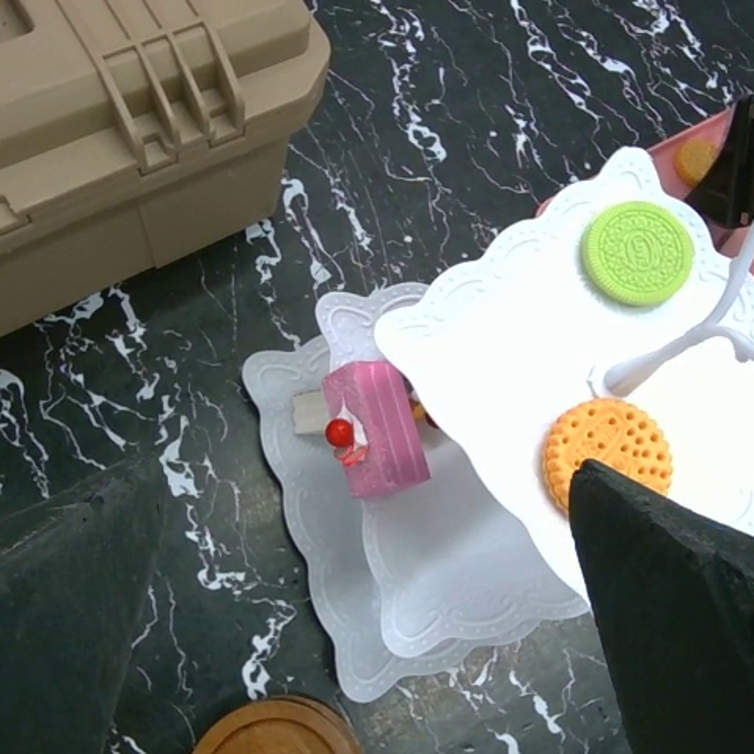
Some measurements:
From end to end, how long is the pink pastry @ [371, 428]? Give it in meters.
Approximately 0.067m
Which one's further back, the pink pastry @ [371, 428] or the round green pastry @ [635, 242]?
The pink pastry
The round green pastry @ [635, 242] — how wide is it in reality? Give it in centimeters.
Approximately 4.3cm
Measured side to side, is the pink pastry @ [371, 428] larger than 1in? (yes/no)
Yes
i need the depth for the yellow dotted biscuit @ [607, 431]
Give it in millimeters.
Approximately 249mm
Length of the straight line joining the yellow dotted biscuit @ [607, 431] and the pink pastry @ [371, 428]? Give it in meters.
Approximately 0.120m
